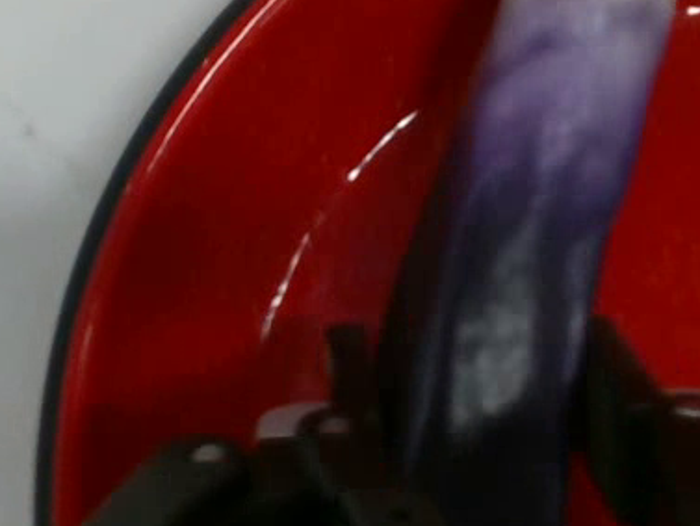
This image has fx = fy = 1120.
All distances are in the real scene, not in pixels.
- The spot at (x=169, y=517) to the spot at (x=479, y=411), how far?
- 71 millimetres
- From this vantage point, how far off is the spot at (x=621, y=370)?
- 172 millimetres
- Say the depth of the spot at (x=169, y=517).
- 126 millimetres
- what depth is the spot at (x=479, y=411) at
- 183 millimetres
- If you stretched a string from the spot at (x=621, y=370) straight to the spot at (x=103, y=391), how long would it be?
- 80 millimetres
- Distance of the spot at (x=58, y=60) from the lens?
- 214 millimetres
